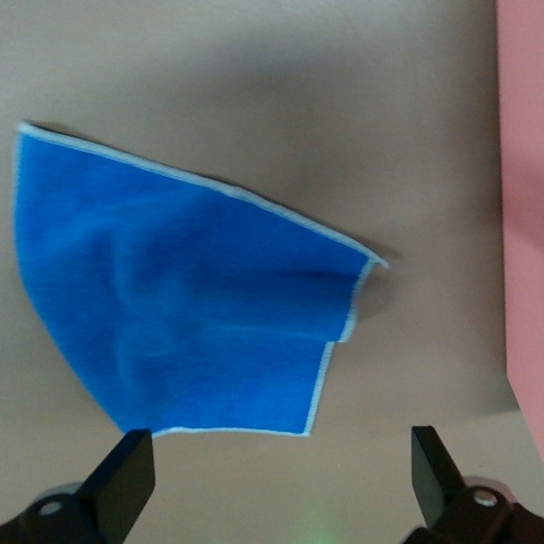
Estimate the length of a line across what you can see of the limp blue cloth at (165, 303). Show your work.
True size ≈ 22.1 cm
Edge pixels: (18, 258), (330, 355)
Size in the image = sqrt((330 - 18)^2 + (355 - 258)^2) = 327 px
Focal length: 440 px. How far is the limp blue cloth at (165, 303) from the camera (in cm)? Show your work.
Distance from the camera = focal length * true size / size in the image = 440 * 22.1 / 327 = 29.7 cm
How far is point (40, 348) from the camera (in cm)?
32.8
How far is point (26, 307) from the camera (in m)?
0.31
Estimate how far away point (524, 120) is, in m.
0.20
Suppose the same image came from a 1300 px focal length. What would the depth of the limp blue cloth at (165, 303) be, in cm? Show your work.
Distance from the camera = focal length * true size / size in the image = 1300 * 22.1 / 327 = 87.9 cm
